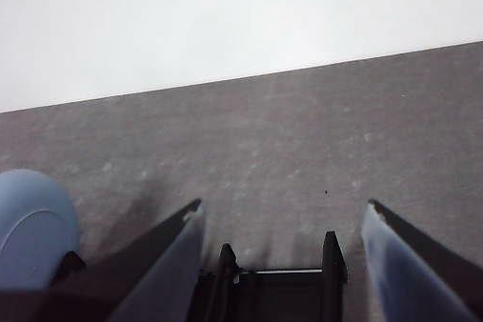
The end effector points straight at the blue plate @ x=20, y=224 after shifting 10 inches to the left and 6 inches down.
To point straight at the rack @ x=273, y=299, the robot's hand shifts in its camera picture down.
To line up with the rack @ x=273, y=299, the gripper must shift left.
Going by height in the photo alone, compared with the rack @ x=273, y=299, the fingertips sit higher.
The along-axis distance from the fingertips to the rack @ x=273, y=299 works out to 10 inches.
